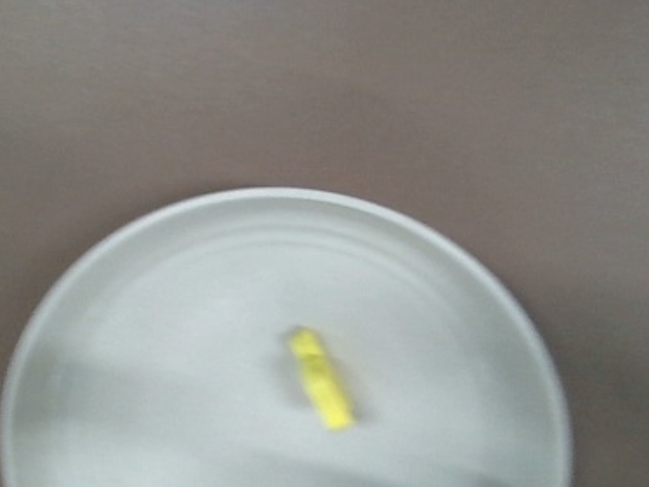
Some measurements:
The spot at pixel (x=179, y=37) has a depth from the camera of 23.3 centimeters.
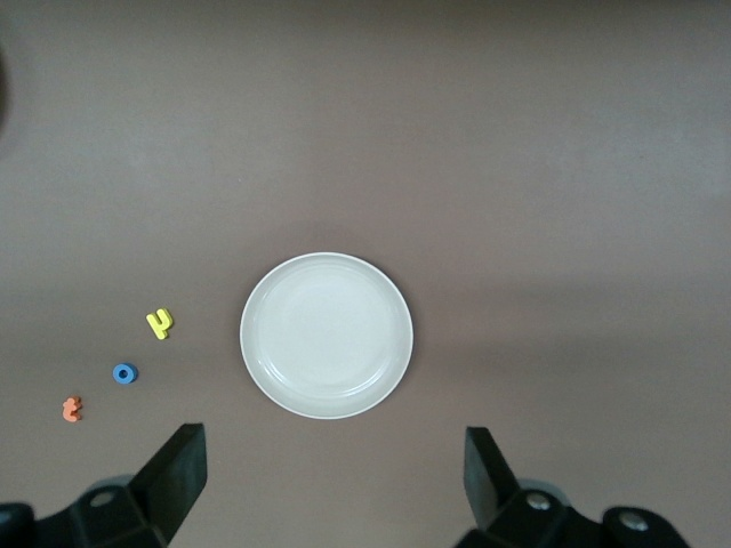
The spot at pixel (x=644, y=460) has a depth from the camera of 55.6 centimeters.
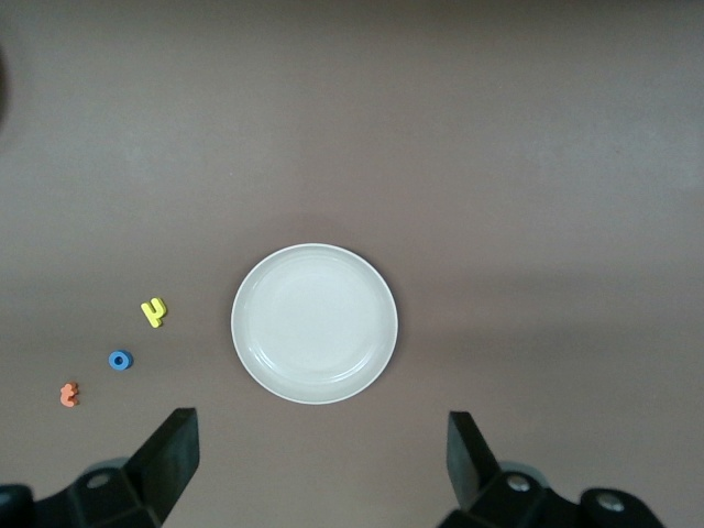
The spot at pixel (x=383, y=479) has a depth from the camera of 56.5 centimeters.
